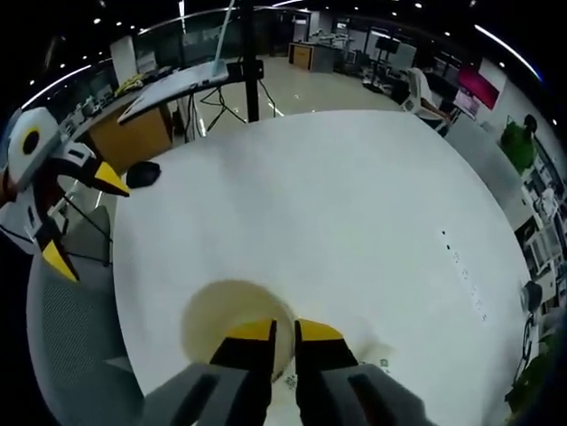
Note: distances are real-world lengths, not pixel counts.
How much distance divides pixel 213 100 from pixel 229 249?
264.5cm

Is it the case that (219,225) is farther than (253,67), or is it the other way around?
(253,67)

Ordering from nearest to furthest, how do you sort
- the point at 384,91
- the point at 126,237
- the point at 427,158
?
the point at 126,237
the point at 427,158
the point at 384,91

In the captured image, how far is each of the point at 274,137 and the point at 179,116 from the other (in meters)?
1.816

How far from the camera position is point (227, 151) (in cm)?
39.0

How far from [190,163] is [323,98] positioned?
8.552 feet

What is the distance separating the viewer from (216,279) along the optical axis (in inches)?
9.16

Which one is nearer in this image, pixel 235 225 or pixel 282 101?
pixel 235 225

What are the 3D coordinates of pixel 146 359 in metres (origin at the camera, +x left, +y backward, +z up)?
(0.193, -0.150, -0.198)

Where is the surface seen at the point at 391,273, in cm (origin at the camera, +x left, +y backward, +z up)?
(-16.6, -24.5, -9.0)

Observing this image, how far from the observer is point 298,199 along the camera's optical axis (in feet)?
1.040

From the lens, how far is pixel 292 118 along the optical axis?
49.0 centimetres

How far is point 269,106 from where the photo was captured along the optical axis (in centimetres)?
204.9

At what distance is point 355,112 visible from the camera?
56.1cm

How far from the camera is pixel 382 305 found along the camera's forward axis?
218mm

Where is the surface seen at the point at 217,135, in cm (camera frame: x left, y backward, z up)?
(16.7, -43.3, 20.0)

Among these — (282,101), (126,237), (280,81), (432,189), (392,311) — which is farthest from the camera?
(280,81)

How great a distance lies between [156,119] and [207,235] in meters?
1.603

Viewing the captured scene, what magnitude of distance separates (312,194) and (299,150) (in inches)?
5.01

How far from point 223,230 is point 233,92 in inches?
112.81

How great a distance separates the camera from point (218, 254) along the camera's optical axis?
253mm

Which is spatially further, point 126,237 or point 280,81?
point 280,81

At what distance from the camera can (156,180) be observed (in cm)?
33.9
